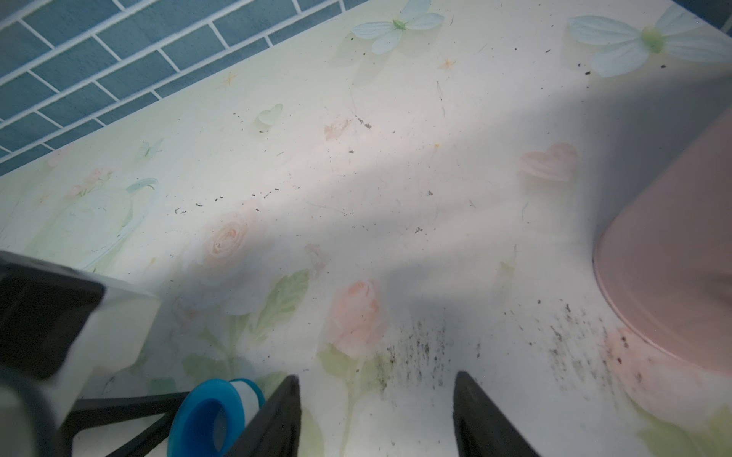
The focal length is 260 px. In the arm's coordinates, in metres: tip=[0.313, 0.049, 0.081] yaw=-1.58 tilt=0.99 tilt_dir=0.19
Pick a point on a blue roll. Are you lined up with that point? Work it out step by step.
Blue roll: at (210, 412)
Where the gripper would land if lowered vertically: (406, 384)
Offset right in the picture: about -0.130 m
Offset up in the picture: about -0.016 m
Picture right, in the arm's axes = (cos(yaw), sin(yaw)) = (cos(-1.58), sin(-1.58)) = (-0.009, -1.000)
Picture up, in the arm's axes = (-sin(yaw), cos(yaw)) = (1.000, -0.009)
Move = offset right * picture right + offset up * picture up = -0.130 * (-0.009, -1.000) + (-0.016) * (1.000, -0.009) = (-0.015, 0.130) m
Goal = tip + move = (0.313, 0.049) + (-0.015, 0.130) = (0.298, 0.179) m
Distance to move = sqrt((-0.015)^2 + 0.130^2) = 0.131 m
Lined up (within 0.02 m)? 0.131 >= 0.02, so no
